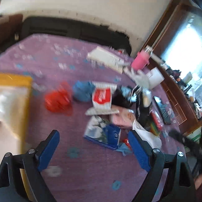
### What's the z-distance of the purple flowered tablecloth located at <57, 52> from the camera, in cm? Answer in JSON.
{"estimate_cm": 34.6}

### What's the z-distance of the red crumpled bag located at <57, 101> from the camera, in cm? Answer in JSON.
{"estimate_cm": 17.3}

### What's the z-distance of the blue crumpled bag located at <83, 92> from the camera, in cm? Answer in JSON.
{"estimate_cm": 22.0}

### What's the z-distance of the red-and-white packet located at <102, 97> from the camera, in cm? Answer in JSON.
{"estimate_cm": 22.6}

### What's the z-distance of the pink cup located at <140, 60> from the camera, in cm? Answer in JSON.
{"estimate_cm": 51.6}

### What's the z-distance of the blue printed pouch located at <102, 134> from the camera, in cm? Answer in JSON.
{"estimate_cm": 17.5}

